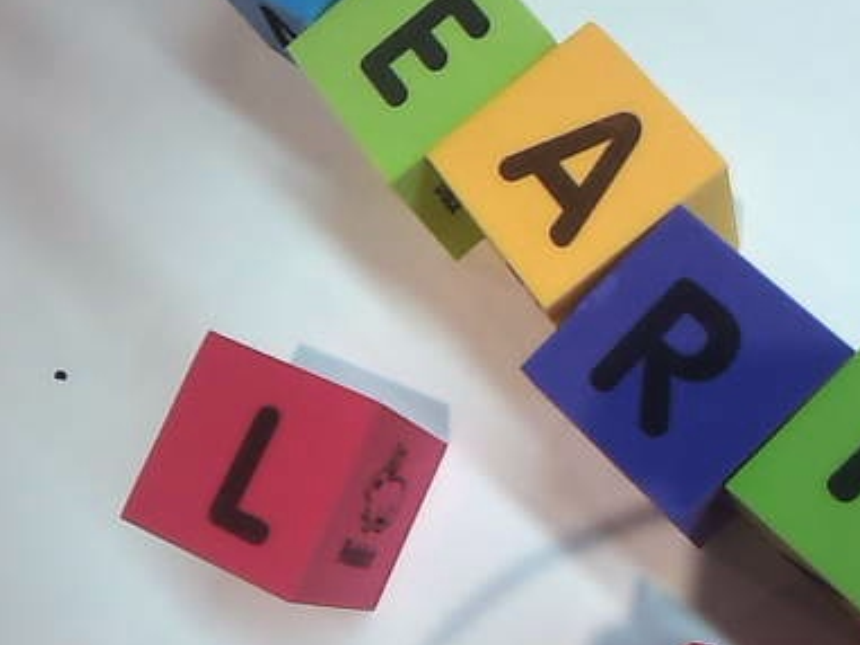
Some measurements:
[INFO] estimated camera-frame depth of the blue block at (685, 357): 21.5 centimeters
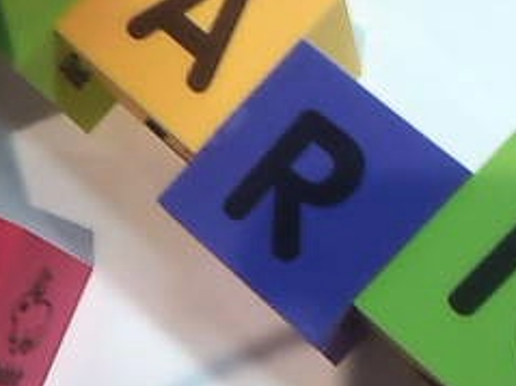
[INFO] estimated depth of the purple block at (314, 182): 21.7 centimeters
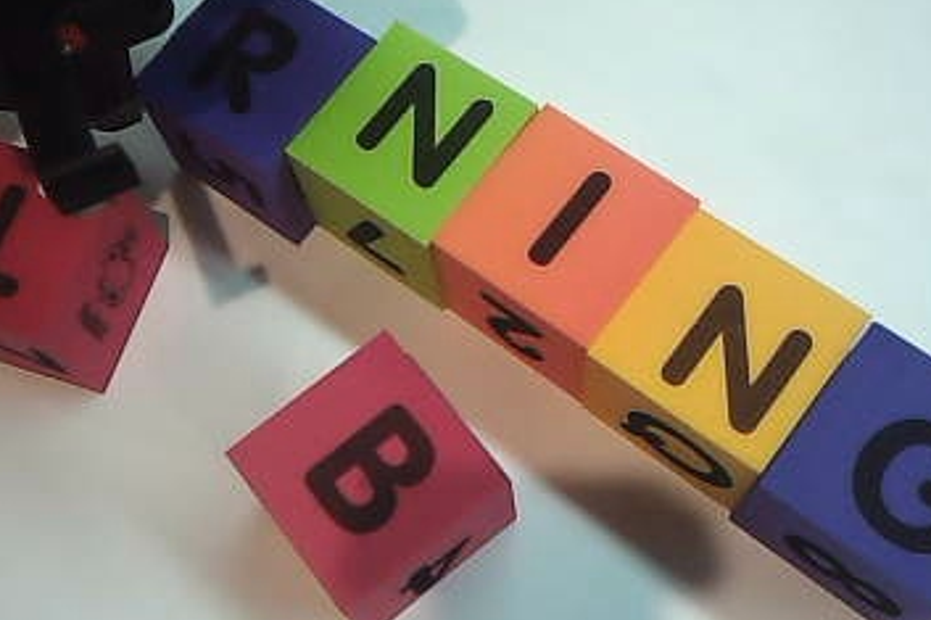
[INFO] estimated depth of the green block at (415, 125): 32.4 centimeters
